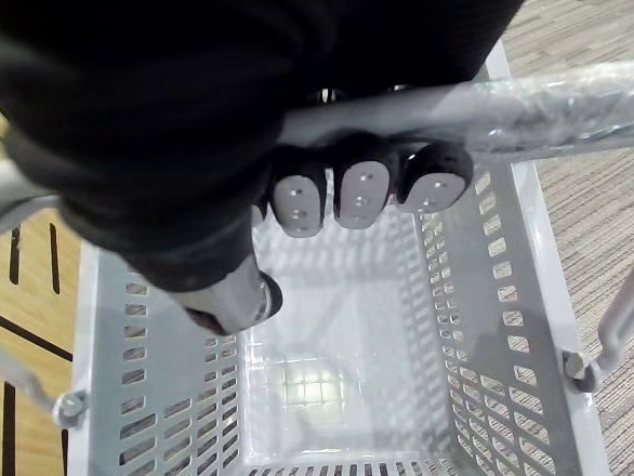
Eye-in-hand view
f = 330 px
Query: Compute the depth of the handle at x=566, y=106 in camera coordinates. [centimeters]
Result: ~7.9 cm
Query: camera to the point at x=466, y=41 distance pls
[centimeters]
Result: ~7.0 cm
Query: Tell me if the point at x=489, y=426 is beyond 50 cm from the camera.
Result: no
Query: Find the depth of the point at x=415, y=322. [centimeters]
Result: ~33.2 cm
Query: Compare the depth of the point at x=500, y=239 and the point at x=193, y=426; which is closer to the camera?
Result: the point at x=500, y=239
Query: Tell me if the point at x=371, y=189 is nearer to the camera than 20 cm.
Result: yes
